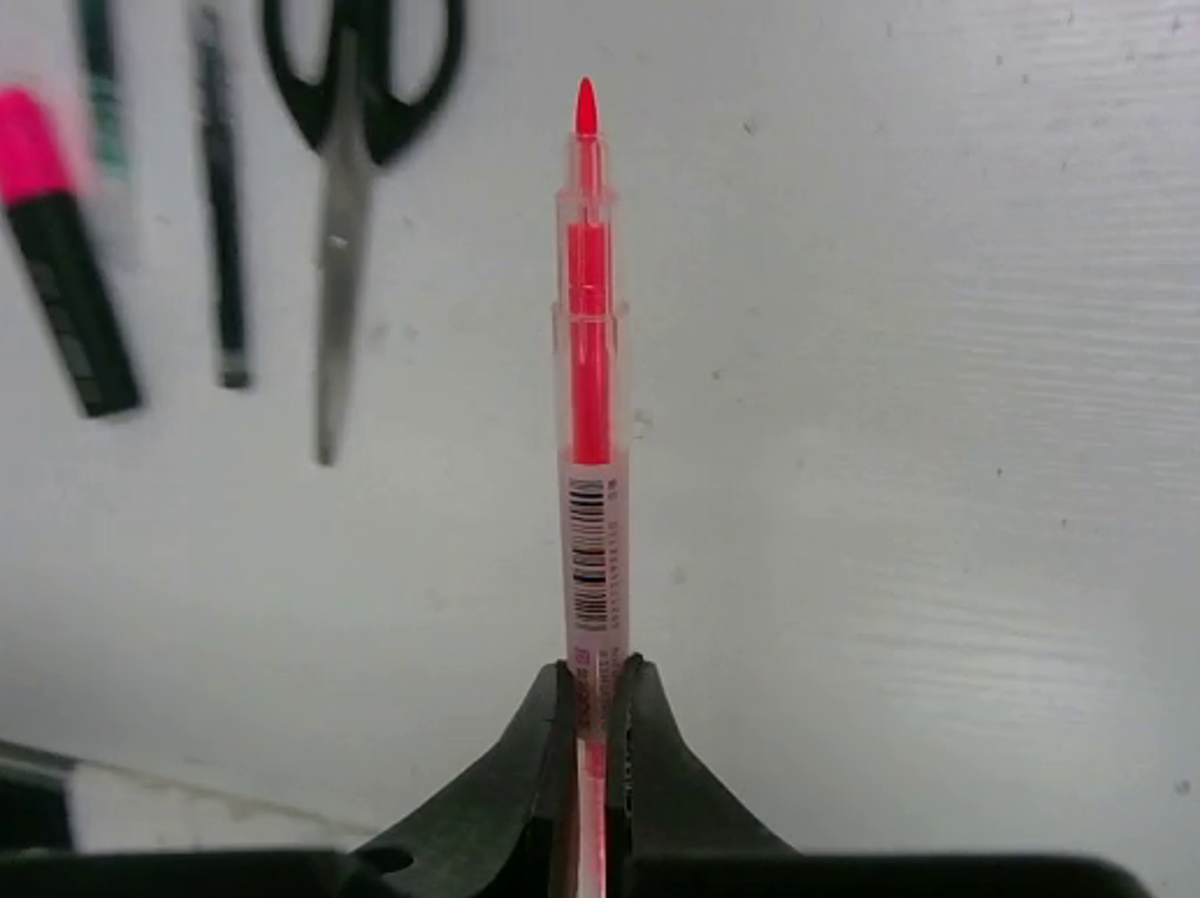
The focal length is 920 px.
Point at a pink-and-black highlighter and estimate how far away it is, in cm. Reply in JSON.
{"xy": [12, 128], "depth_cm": 29.3}
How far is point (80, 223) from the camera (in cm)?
30.6
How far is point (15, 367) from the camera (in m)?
0.340
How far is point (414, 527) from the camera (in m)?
0.303
